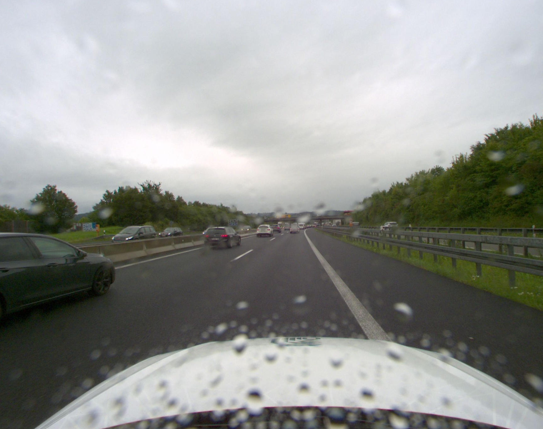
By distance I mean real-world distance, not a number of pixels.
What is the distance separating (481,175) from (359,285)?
37481 mm

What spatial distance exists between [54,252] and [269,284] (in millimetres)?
4570

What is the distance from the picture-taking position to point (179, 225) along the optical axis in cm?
7710

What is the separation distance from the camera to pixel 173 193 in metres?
80.5

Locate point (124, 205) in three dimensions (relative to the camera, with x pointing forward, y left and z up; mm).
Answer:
(53447, 24724, 1479)

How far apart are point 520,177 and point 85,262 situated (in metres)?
35.6

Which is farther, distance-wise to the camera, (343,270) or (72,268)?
(343,270)

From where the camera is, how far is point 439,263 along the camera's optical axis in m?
10.7

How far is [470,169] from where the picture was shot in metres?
43.2

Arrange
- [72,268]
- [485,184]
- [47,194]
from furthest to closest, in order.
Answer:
[47,194] → [485,184] → [72,268]

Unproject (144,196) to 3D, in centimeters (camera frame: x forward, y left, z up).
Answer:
(6561, 2620, 360)

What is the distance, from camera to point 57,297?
5816mm

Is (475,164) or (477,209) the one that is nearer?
(477,209)

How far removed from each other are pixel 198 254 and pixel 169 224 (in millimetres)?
59245

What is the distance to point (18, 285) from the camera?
4.98 m

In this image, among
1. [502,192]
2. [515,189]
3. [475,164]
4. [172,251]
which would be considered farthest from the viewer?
[475,164]

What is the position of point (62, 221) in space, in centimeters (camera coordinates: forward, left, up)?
(4868, 3164, -112)

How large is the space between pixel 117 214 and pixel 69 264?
5286 centimetres

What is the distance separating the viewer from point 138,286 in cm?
793

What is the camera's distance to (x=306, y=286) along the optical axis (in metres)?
7.40

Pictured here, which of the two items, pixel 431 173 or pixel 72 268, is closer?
pixel 72 268

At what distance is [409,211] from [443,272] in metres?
54.1

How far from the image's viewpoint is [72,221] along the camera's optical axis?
50.0m
